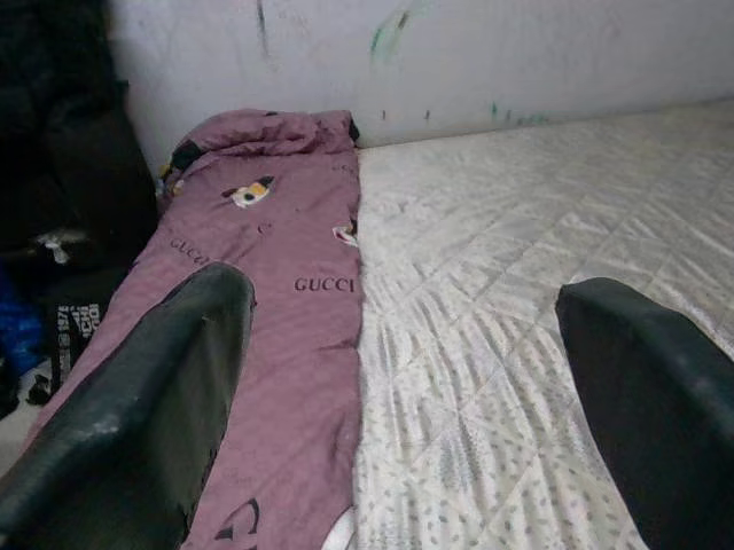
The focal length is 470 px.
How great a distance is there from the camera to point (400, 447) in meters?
0.513

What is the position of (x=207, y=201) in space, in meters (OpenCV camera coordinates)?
(-0.356, -0.155, 1.049)

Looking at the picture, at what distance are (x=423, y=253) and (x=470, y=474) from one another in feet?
1.382

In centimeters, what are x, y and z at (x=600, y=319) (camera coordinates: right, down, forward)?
(4.3, 0.9, 8.6)

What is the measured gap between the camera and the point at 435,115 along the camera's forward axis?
1283 mm

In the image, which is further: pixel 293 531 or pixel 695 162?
pixel 695 162

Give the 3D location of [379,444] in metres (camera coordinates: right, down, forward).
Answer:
(0.015, 0.194, 0.520)

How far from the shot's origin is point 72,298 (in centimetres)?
102.3

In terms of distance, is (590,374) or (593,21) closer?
(590,374)

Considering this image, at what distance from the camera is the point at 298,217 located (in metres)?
0.937

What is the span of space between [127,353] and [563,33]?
4.581 ft

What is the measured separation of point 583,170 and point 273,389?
0.823 meters

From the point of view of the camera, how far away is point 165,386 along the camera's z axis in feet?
0.204

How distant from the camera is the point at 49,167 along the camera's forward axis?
3.053ft

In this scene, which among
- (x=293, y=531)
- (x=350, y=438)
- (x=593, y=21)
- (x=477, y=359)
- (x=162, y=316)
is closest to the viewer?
(x=162, y=316)

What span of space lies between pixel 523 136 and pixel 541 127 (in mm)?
85

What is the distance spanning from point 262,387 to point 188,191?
69.3cm

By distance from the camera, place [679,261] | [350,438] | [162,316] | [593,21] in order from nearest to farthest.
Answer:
[162,316] < [350,438] < [679,261] < [593,21]

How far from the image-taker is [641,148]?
1086 mm

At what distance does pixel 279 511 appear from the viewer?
441 mm

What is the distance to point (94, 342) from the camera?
73.4cm

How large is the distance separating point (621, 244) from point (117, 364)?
33.36 inches

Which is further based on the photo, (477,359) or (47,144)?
(47,144)
